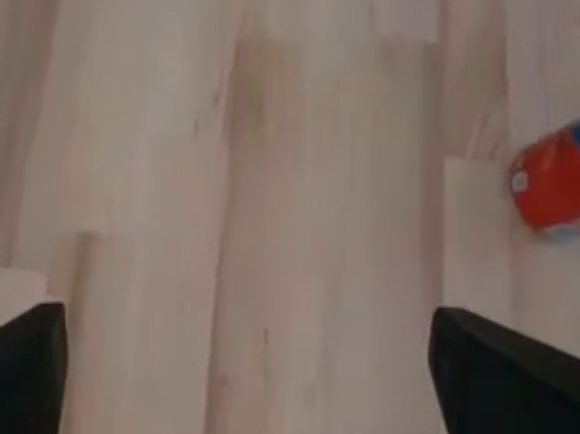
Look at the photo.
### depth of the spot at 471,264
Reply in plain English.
Close to 43.8 centimetres.

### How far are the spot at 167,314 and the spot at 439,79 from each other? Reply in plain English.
I'd say 23.8 centimetres.

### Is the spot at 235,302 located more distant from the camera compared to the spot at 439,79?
No.

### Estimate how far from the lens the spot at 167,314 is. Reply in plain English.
That's 37.3 centimetres.

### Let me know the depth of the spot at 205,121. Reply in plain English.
40.8 centimetres from the camera.

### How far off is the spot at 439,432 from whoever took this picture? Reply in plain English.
Close to 40.5 centimetres.

